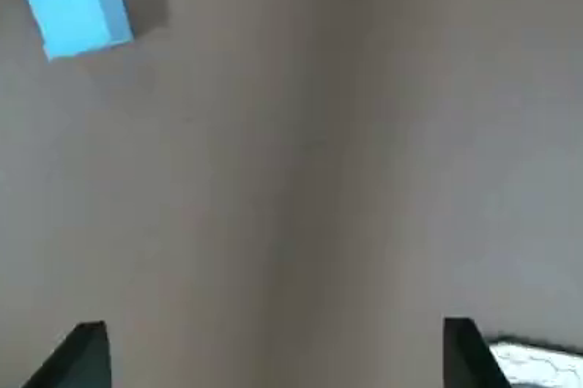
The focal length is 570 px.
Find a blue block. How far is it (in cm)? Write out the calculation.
Location: (81, 15)
Endpoints: (38, 24), (124, 3)
Apparent size = sqrt((124 - 38)^2 + (24 - 3)^2) = 89 px
True size ≈ 7.6 cm
Distance = focal length * true size / apparent size = 570 * 7.6 / 89 = 48.7 cm
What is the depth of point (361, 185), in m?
0.571
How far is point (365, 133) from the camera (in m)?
0.562
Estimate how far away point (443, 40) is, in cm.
54.8
